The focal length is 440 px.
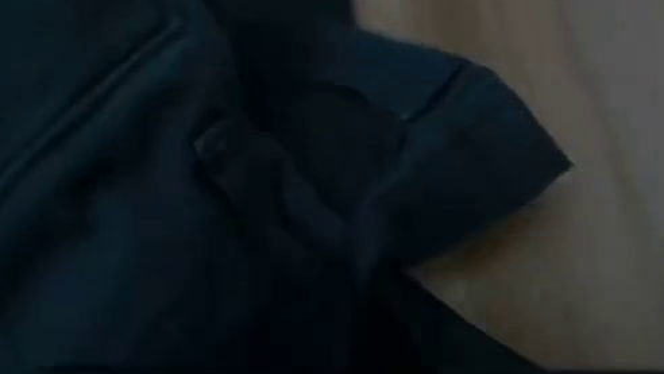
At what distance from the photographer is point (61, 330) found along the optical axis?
0.12m

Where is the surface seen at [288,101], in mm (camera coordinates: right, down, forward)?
(-15, -28, 145)

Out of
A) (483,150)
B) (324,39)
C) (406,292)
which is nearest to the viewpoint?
(406,292)

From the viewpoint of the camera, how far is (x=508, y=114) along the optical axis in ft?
0.38

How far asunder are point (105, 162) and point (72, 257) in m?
0.03

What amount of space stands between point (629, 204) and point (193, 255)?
131mm

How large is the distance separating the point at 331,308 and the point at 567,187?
0.10 metres

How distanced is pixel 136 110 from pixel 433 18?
0.388ft

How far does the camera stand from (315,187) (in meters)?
0.13

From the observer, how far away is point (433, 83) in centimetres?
12.4

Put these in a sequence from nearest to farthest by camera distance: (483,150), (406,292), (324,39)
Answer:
(406,292)
(483,150)
(324,39)

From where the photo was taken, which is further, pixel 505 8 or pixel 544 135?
pixel 505 8

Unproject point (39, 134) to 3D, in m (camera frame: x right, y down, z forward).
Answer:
(-0.083, -0.015, 0.121)

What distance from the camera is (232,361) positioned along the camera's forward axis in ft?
0.41

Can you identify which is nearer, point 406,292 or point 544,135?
point 406,292

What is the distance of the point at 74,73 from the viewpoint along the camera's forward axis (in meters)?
0.12

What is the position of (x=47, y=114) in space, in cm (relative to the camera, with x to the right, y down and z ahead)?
(-8.1, -2.1, 12.2)

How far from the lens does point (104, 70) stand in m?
0.12

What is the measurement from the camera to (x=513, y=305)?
13.3 centimetres

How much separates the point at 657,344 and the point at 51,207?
0.568ft

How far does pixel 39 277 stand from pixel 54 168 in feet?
0.11

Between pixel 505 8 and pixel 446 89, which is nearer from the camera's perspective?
pixel 446 89

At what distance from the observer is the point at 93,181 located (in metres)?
0.12
